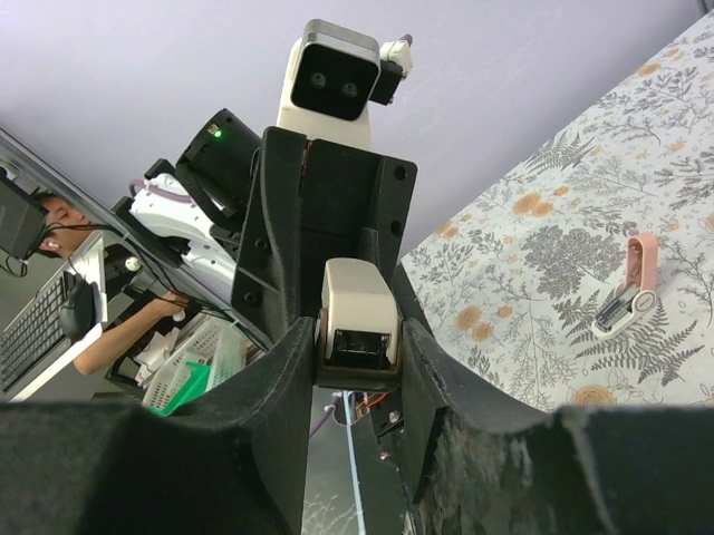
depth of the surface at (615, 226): 53 cm
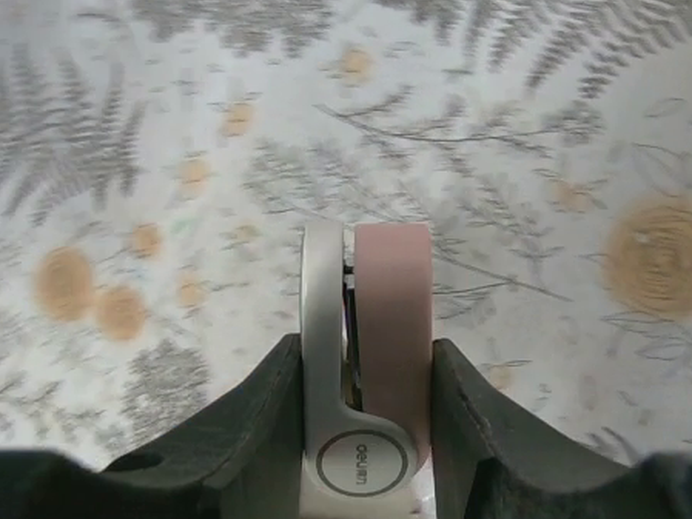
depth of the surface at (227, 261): 29 cm
